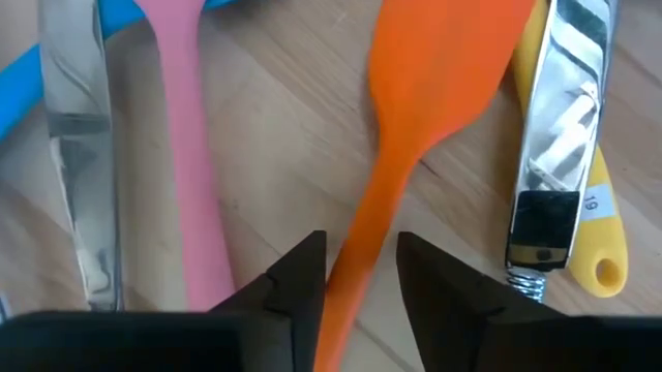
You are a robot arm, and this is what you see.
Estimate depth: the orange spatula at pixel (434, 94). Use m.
The camera is 0.100 m from the orange spatula at pixel (434, 94).
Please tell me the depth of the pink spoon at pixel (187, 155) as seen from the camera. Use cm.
The pink spoon at pixel (187, 155) sits about 10.1 cm away.
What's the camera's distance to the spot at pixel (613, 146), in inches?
The camera is 4.2 in from the spot at pixel (613, 146).
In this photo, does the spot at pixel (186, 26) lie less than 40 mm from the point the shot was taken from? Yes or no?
No
